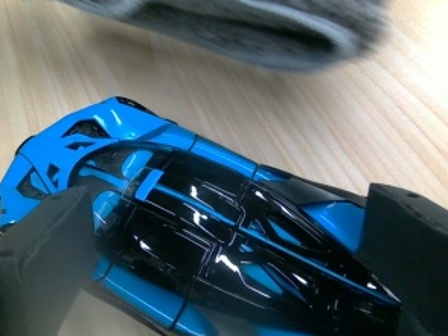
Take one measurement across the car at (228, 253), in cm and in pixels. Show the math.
Real size ≈ 11.5 cm
Endpoints: (12, 163), (397, 324)
Size in pixels = √((397 − 12)² + (324 − 163)²) = 417 px
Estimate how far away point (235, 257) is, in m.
0.08
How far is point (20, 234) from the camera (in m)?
0.06
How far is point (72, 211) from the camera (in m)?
0.07
